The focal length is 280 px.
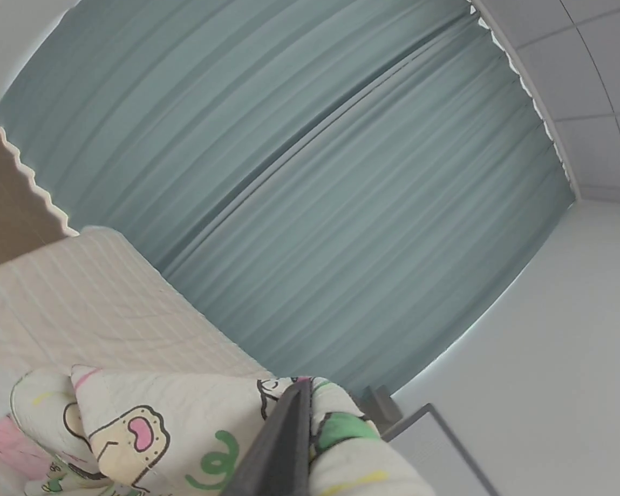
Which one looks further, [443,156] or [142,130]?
[443,156]

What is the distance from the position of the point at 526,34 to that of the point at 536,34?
7.2 cm

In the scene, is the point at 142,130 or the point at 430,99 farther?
the point at 430,99

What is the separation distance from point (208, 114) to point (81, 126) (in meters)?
0.766

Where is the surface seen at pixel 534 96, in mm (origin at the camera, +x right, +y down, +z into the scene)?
(1625, -1090, 1513)

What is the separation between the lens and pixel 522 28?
1203 mm

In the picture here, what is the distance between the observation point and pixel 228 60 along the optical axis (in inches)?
49.65

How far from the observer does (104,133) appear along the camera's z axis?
125.4cm

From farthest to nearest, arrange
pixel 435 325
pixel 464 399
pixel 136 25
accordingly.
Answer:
pixel 435 325, pixel 464 399, pixel 136 25

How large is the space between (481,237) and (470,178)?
1.333 ft

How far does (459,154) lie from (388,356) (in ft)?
4.599

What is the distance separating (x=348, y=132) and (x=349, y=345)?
128.4 cm

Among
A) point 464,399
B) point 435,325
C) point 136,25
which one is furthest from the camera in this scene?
point 435,325

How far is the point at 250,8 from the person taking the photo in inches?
47.21

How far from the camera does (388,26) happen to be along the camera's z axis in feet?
4.313

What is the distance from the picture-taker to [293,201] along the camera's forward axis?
1481 millimetres

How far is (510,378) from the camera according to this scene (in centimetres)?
132.7

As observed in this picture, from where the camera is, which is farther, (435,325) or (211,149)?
(435,325)

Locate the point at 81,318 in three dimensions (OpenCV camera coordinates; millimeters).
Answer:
(-634, 197, 631)

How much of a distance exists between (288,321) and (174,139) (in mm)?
1203

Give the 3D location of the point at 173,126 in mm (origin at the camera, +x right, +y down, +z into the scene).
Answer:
(-719, -639, 1307)

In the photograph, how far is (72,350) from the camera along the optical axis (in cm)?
53.6

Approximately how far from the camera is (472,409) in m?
1.364
